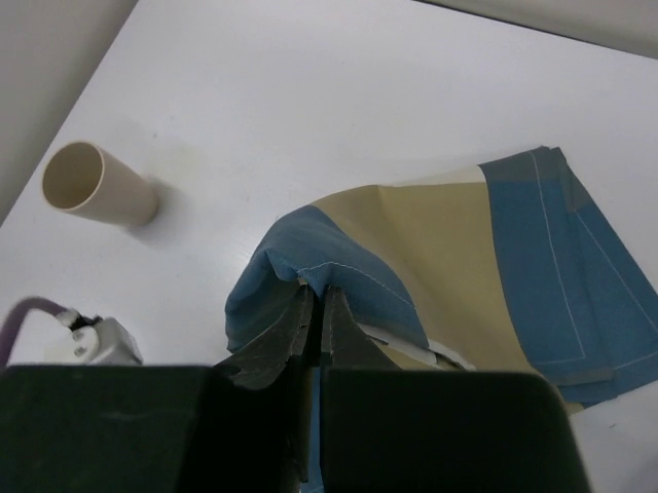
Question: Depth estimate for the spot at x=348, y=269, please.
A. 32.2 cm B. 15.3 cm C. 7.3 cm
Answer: B

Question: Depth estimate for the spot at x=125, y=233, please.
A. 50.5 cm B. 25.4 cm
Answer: A

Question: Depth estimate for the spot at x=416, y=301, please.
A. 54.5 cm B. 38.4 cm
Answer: B

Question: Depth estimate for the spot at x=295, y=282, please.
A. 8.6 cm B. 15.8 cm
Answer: B

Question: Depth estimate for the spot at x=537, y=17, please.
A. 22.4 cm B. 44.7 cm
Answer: B

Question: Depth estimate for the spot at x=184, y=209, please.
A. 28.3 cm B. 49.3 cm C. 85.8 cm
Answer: B

